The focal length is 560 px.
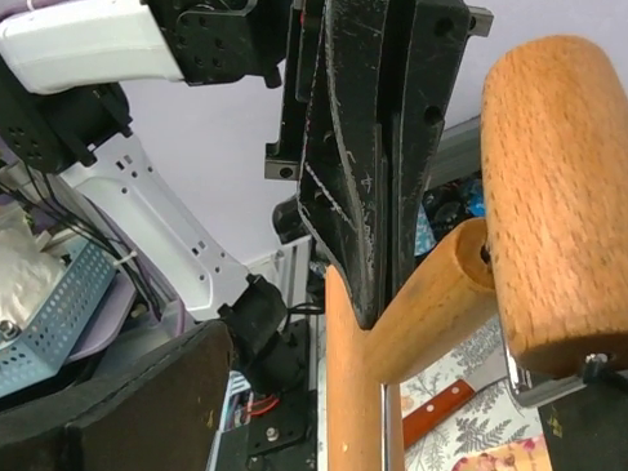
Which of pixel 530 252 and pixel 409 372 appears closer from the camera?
pixel 530 252

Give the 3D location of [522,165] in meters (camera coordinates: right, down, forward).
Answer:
(0.035, -0.012, 0.090)

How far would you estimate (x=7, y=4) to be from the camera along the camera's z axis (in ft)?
2.475

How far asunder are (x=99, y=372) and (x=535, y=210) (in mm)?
910

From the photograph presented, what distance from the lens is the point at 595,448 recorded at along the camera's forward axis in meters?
0.093

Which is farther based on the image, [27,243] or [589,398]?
[27,243]

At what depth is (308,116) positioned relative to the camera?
23.4cm

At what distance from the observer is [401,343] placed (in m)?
0.166

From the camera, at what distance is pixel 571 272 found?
0.257 feet

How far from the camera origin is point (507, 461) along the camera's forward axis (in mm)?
457

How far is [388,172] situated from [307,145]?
0.043 m

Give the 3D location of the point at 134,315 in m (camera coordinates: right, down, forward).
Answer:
(-0.300, 0.137, 0.981)

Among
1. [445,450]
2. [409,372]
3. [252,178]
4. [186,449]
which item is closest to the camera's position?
[186,449]

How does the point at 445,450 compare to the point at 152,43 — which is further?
the point at 445,450

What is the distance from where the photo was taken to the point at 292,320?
2.528 ft

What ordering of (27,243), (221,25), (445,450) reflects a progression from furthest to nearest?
(27,243), (445,450), (221,25)

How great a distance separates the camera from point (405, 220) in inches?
8.12

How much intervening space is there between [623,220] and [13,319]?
1077 mm

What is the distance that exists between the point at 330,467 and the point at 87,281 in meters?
0.862

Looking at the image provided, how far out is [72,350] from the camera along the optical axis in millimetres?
910

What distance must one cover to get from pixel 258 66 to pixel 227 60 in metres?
0.023

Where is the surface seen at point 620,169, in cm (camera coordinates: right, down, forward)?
(4.8, -1.0, 8.3)

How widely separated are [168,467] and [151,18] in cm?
30.1
